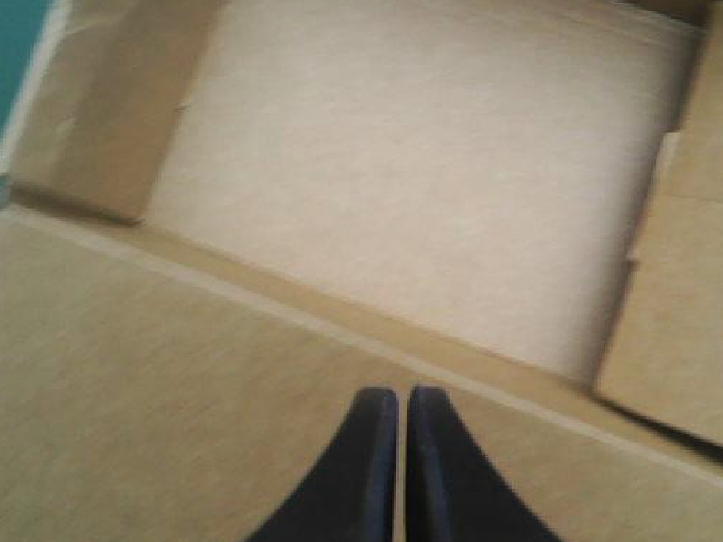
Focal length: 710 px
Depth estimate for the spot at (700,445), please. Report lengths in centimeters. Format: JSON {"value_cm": 25.6}
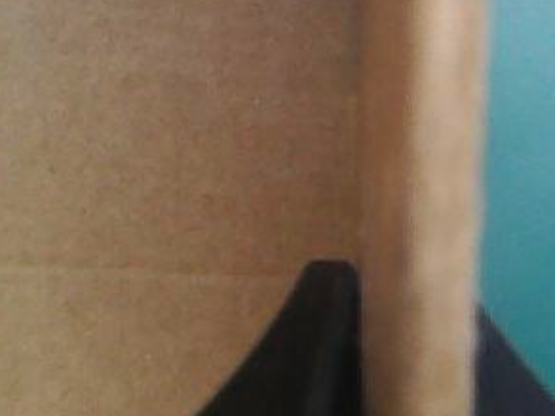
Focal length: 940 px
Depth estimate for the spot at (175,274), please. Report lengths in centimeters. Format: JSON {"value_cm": 16.6}
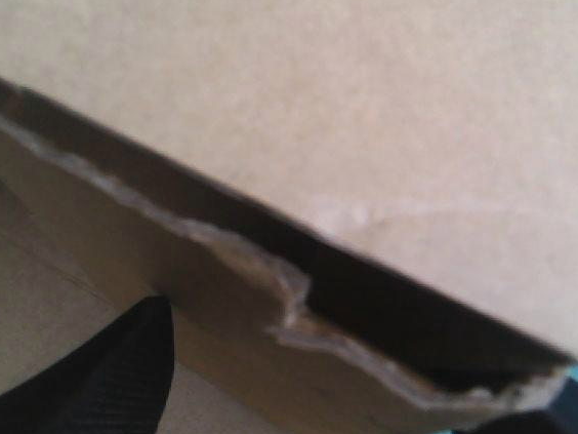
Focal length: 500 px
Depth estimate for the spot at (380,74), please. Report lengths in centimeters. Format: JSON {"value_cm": 6.7}
